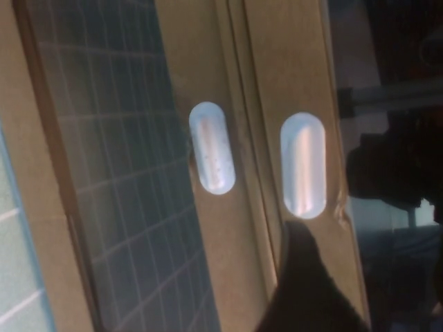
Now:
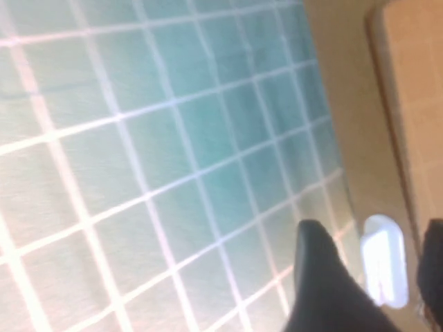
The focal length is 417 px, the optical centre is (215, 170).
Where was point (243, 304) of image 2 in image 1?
out of view
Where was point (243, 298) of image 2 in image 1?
out of view
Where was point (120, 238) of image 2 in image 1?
out of view
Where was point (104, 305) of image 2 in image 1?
out of view
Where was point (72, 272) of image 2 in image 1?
out of view
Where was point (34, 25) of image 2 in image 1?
out of view
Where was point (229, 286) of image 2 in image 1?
out of view
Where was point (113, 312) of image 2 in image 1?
out of view
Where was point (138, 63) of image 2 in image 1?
out of view
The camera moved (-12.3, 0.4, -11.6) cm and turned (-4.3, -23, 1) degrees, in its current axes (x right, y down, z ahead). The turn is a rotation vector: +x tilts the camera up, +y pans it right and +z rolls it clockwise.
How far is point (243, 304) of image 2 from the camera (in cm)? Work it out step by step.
In image 1: out of view, so can't triangulate
Depth by eye ≈ 29.6 cm
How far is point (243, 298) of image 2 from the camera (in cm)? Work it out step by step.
In image 1: out of view, so can't triangulate
Depth by eye ≈ 29.6 cm
